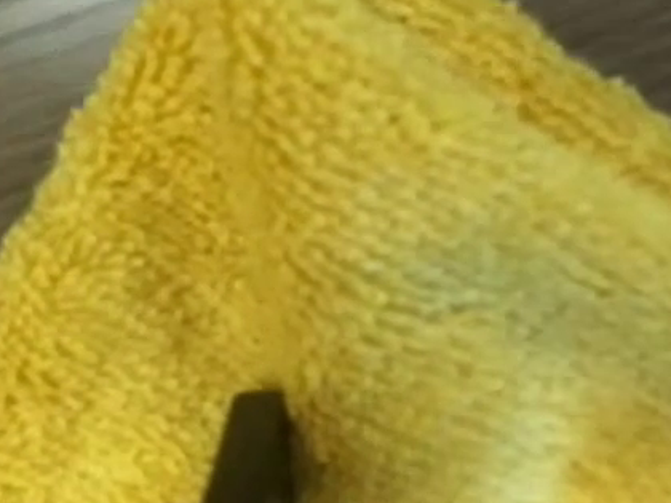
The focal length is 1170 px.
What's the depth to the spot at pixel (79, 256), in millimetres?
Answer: 161 millimetres
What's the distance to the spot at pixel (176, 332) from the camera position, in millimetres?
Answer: 160 millimetres
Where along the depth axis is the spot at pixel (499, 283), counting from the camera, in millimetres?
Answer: 145 millimetres
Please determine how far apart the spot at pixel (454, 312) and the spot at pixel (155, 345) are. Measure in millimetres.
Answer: 42 millimetres
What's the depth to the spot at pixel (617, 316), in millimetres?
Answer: 144 millimetres
